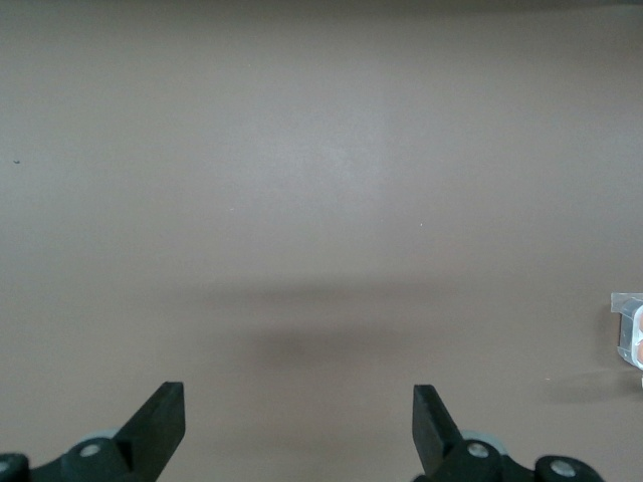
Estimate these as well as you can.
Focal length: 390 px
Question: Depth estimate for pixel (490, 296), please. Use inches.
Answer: 22.6 in

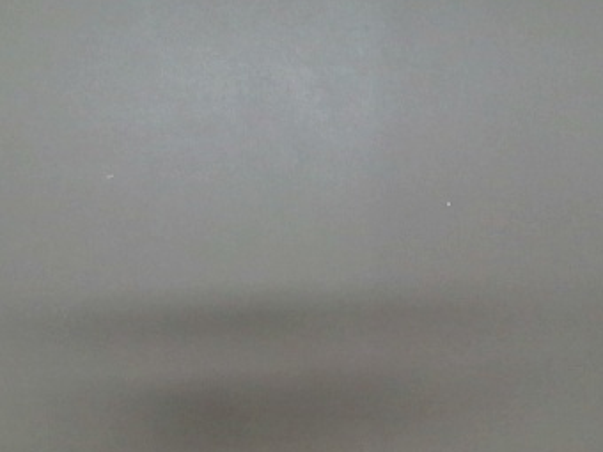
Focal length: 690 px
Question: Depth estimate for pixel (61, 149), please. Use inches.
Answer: 21.4 in

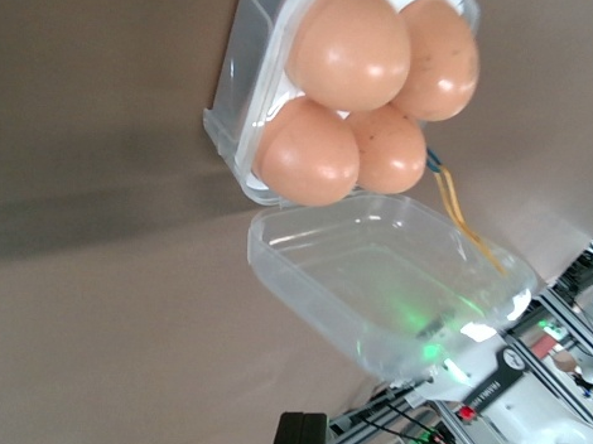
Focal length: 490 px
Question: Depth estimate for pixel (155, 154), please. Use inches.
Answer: 8.4 in

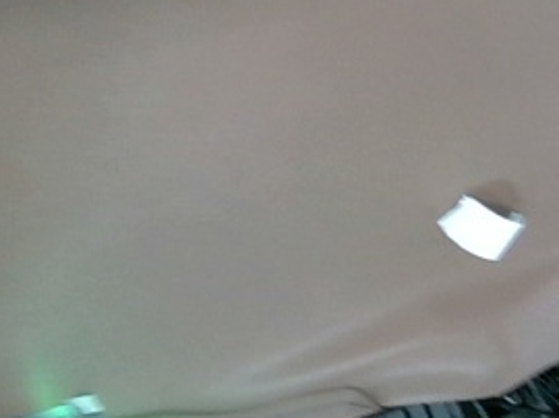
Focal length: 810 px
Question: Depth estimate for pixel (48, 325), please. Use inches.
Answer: 18.3 in

